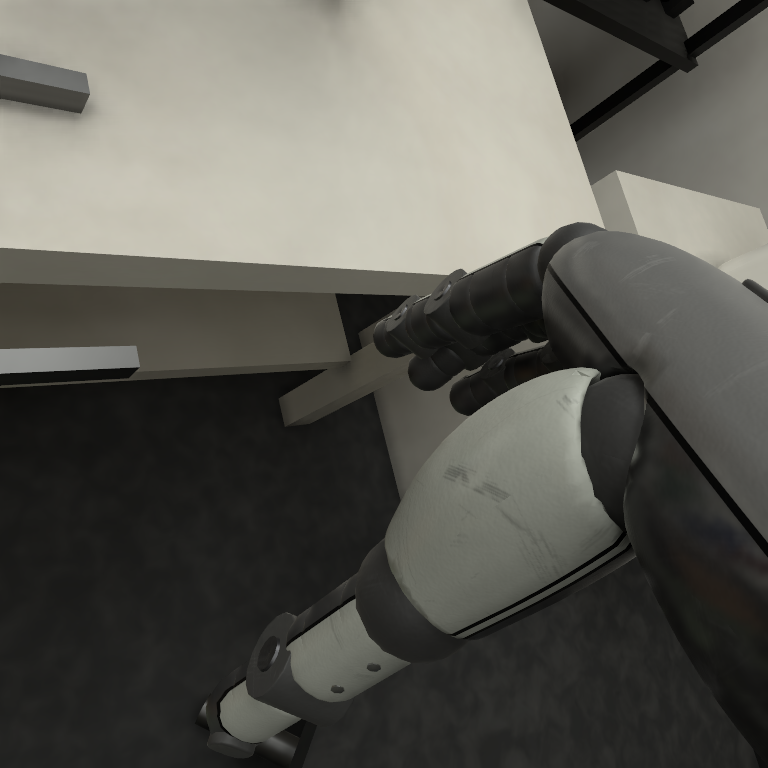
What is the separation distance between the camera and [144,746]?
1.033 meters

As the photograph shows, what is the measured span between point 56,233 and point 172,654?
2.851 feet

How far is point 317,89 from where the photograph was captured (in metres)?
0.625

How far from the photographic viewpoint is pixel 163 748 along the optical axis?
1.048 metres

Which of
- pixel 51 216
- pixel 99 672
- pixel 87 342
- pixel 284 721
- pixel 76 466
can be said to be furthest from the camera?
pixel 76 466

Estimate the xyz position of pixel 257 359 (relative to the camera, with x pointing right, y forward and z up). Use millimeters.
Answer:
(-200, 1065, 39)

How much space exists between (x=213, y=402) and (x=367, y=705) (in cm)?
62.4

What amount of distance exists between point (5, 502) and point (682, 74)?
5.770 feet

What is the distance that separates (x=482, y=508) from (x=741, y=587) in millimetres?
30

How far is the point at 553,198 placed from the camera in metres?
0.826

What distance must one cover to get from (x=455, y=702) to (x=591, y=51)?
1.710m

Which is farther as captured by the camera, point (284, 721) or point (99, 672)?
point (99, 672)

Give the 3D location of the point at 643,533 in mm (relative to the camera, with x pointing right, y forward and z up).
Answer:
(26, 67, -15)

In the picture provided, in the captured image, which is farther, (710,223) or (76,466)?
(710,223)

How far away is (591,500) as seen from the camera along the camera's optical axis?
0.074m

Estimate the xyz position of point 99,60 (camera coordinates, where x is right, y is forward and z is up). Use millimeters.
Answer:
(-207, 490, 236)

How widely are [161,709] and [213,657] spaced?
11.0 centimetres

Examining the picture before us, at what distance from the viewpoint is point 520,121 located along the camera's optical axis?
83.5 centimetres

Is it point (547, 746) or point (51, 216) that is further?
point (547, 746)

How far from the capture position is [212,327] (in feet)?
3.391

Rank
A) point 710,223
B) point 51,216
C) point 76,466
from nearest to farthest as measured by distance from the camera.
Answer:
point 51,216 → point 76,466 → point 710,223

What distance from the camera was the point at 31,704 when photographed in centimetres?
96.3

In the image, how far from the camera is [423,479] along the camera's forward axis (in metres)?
0.089
